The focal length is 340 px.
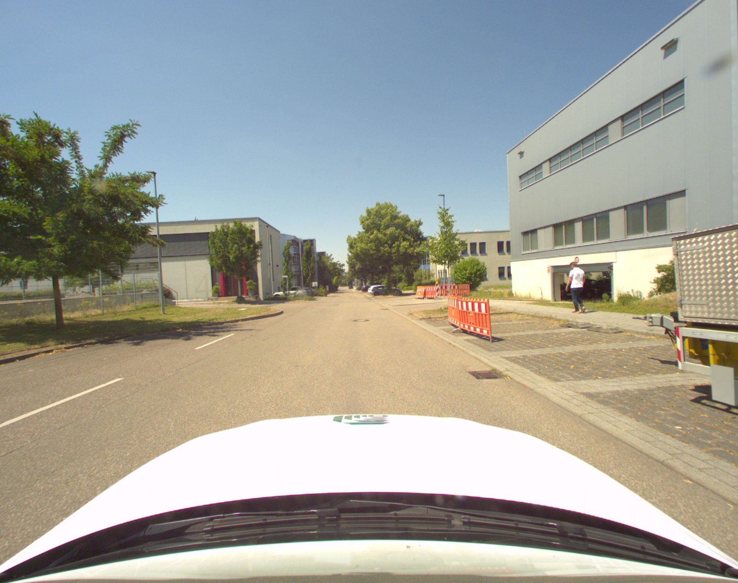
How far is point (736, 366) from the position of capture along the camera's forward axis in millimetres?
3895

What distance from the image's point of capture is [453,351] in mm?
8143

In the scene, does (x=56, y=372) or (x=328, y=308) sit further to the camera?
(x=328, y=308)

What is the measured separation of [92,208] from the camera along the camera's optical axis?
34.1 ft

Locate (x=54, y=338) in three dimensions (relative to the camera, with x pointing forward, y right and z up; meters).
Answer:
(10.41, -10.01, -1.49)

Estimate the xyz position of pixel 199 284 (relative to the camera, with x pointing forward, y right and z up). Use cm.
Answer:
(3909, -1994, 82)

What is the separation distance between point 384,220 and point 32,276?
33348 millimetres

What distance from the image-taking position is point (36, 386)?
5737mm

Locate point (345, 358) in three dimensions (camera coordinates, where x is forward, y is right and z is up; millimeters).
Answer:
(7656, -533, -1478)

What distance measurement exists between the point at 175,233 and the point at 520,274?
37202 mm

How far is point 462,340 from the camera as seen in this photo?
9.46 m

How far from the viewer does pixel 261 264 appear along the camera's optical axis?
39406 millimetres

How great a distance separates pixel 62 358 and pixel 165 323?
23.8ft

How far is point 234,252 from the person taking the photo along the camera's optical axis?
3234 cm

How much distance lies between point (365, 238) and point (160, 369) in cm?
3472

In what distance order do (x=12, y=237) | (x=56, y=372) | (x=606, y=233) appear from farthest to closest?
(x=606, y=233) → (x=12, y=237) → (x=56, y=372)

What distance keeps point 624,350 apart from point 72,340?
14.7 meters

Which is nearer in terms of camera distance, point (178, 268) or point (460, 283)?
point (460, 283)

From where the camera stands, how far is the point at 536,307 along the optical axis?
1631 cm

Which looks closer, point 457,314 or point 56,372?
point 56,372

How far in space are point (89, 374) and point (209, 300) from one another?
33.6 meters

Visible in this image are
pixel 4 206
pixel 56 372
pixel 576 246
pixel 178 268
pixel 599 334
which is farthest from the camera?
pixel 178 268

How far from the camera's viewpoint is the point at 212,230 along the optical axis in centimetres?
3888
